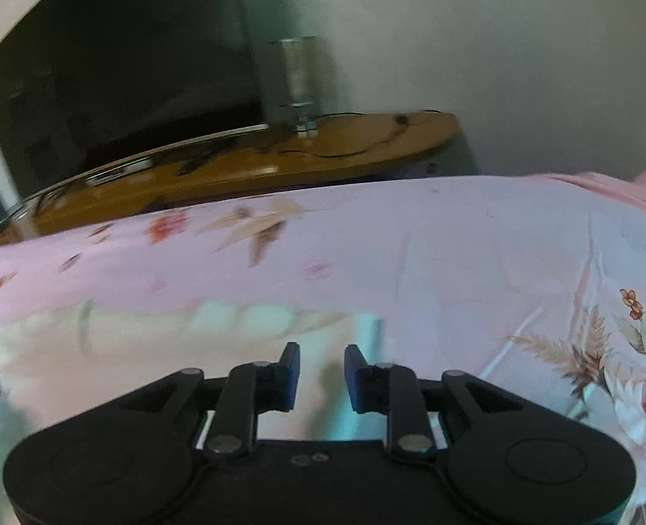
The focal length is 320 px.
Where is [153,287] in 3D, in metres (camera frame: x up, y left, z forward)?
(-0.022, 0.162, 0.279)

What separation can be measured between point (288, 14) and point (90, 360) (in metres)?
0.966

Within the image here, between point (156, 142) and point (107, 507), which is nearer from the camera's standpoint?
point (107, 507)

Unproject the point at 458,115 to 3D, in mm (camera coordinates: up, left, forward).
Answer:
(462, -419, 866)

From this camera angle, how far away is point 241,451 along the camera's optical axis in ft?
0.172

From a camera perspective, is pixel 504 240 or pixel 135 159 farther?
pixel 135 159

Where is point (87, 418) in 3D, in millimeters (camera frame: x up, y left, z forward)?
(-34, 53, 52)

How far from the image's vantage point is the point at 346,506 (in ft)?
0.133

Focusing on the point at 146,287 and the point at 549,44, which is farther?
the point at 549,44

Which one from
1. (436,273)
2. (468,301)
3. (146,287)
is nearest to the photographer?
(468,301)

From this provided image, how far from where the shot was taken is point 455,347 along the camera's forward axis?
18.7 cm

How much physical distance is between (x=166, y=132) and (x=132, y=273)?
0.618m

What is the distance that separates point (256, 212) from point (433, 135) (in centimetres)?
56.6

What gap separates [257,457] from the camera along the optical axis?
5.2cm

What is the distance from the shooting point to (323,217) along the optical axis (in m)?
0.324

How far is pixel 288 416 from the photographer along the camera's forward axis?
0.162 metres

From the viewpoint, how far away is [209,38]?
587mm

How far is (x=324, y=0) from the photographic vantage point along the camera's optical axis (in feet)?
2.288

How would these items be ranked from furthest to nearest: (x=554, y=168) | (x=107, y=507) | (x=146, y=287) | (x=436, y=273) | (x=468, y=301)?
(x=554, y=168) > (x=146, y=287) > (x=436, y=273) > (x=468, y=301) > (x=107, y=507)

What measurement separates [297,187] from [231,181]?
0.473 feet

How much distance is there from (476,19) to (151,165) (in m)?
1.066

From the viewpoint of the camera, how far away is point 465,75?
784mm

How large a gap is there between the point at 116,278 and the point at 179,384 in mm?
289
